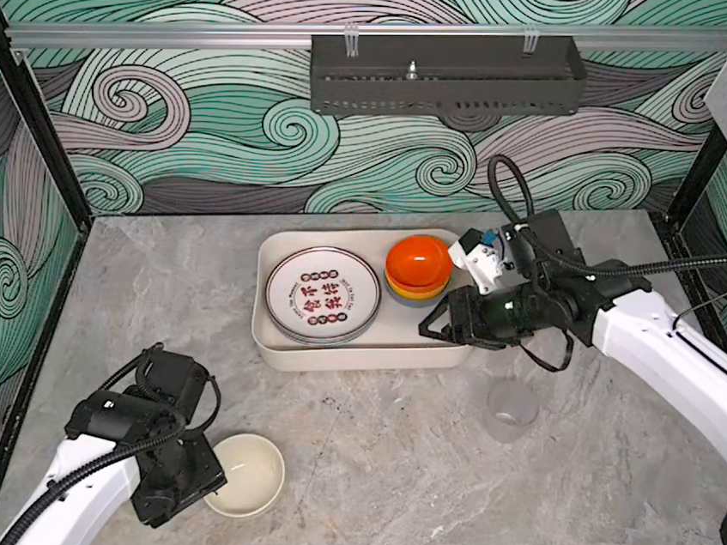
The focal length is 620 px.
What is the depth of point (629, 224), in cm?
127.0
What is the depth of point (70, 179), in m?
1.204
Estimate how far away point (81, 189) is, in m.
1.235
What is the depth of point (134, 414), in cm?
55.8
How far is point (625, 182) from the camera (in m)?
1.251
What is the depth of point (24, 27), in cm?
96.8
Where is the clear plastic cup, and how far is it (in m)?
(510, 413), 0.965 m
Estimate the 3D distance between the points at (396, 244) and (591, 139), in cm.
41.9
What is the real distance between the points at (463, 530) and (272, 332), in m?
0.425
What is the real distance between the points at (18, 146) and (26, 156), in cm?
2.4
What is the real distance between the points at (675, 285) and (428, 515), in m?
0.641
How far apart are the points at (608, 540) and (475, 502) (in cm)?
18.0
